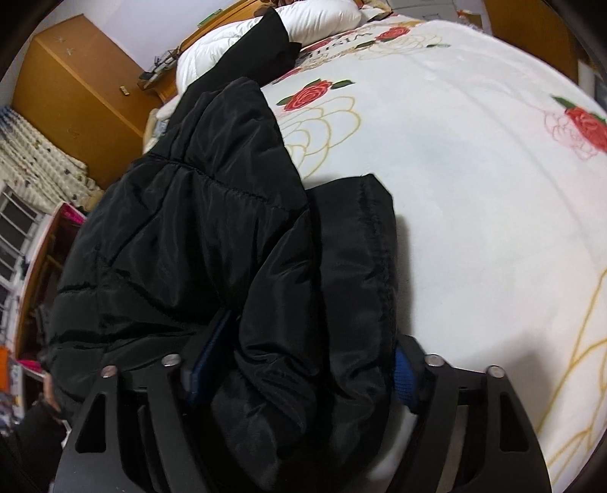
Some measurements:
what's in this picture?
A black gripper is at a dark, puffy quilted garment on a bed with a white sheet printed with red roses, with wooden furniture behind.
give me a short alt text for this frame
Gripper holding a black padded garment over a floral bedsheet.
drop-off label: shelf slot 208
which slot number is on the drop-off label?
slot 208
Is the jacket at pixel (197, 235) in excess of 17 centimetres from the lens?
Nope
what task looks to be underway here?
handling or folding a garment
